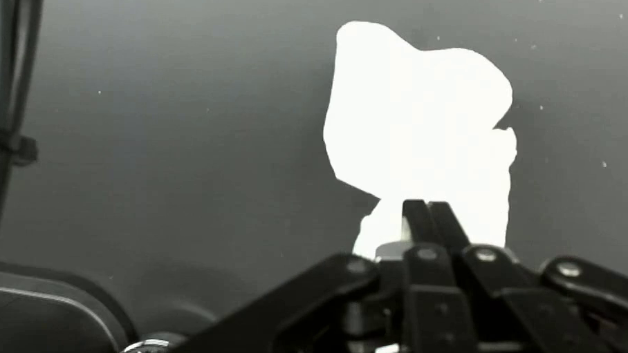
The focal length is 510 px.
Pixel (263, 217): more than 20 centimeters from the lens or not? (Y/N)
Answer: Y.
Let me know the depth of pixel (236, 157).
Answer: 37.4 centimeters.
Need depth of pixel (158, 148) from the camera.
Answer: It's about 38.4 centimeters away.
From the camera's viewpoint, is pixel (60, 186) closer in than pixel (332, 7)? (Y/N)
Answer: N.
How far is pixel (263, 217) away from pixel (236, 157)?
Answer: Roughly 4.9 centimeters in a straight line.
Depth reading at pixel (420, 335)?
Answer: 8.9 centimeters, roughly.
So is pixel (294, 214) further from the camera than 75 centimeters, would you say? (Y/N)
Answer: N.
